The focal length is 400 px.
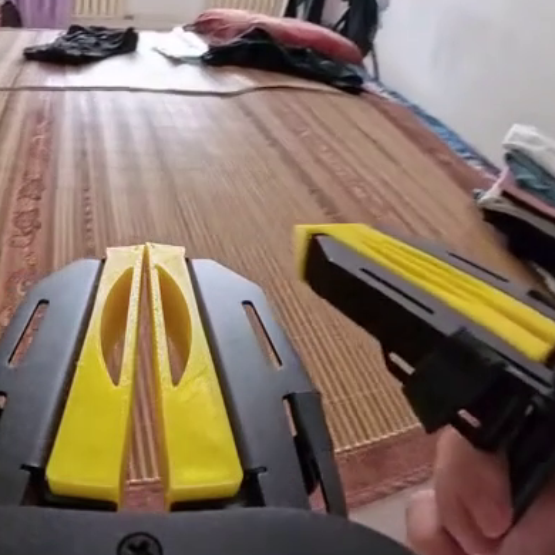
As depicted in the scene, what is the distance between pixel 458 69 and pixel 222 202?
17.523 ft

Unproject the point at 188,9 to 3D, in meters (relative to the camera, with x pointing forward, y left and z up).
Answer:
(6.050, 1.269, 4.742)

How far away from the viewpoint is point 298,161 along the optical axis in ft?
4.53

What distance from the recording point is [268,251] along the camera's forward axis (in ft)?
3.24

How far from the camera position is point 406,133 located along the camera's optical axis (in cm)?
188.9

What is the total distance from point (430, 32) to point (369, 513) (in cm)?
634.2

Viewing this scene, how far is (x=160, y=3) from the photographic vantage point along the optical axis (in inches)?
228.97

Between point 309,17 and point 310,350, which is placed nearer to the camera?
point 310,350

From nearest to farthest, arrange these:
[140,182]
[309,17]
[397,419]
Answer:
[397,419], [140,182], [309,17]

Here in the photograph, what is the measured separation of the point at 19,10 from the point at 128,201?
261.85 inches

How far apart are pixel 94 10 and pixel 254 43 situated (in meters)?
5.48

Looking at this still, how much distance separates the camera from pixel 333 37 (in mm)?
2634

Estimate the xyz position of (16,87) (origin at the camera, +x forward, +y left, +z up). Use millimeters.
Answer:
(1348, 1082, 840)

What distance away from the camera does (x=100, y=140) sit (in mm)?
1173

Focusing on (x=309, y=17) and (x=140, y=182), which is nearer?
(x=140, y=182)

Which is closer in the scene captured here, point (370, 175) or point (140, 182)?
point (140, 182)

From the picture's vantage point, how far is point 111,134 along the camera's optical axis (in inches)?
48.19

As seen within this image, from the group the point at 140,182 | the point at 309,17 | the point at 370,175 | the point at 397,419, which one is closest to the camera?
the point at 397,419

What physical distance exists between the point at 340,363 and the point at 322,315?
0.12 meters

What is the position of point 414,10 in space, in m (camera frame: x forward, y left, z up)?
(5.292, -2.367, 3.831)

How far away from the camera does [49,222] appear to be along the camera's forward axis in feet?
2.73

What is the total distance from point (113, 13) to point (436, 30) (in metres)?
5.23

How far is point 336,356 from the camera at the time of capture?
0.81 meters
